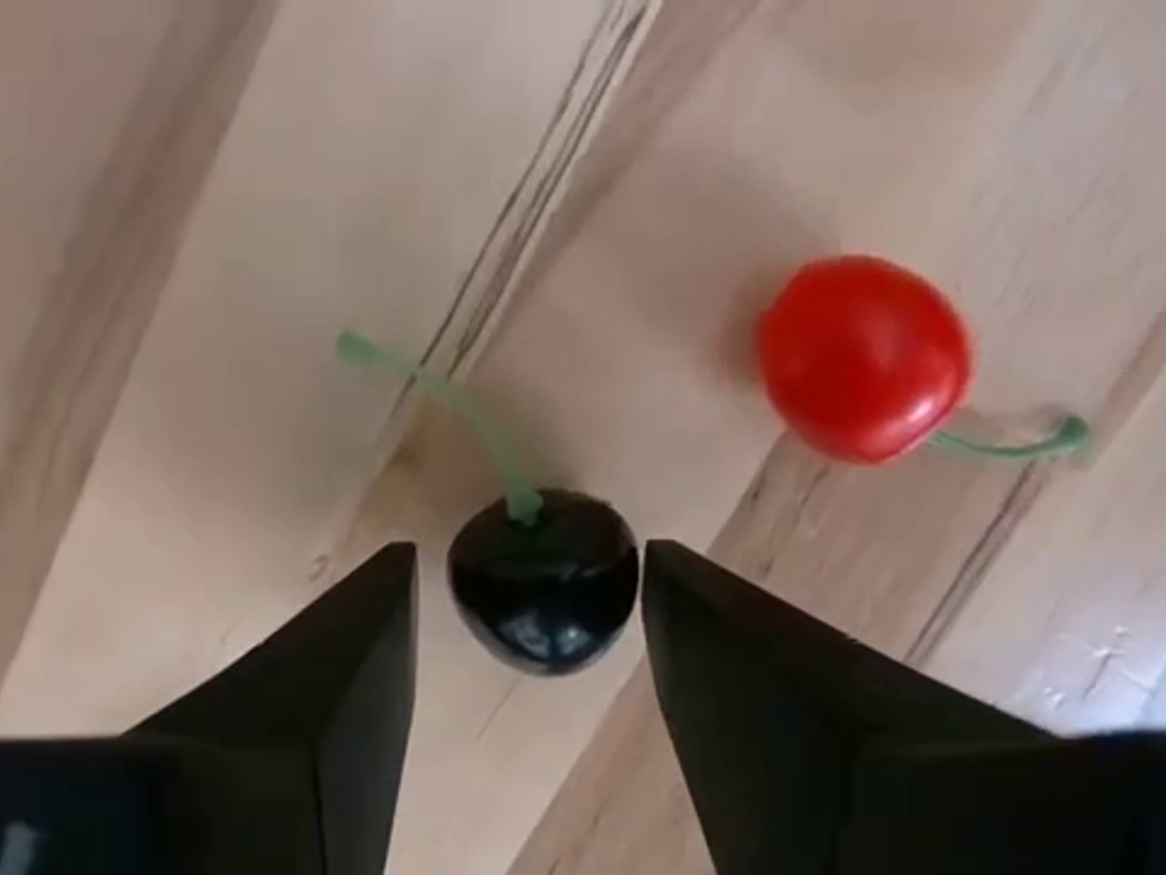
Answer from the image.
Look at the dark cherry near (545, 574): is the red cherry near (865, 339) to its left or its right in the photo?
[A] right
[B] left
A
Down or up in the picture: which way must the red cherry near (865, 339) go to end up at the dark cherry near (545, 574)?
[A] up
[B] down
B
Does the width of the dark cherry near (545, 574) fall short of 1 cm?
[A] No
[B] Yes
A
Does the red cherry near (865, 339) measure narrower than 1 cm?
[A] Yes
[B] No
B
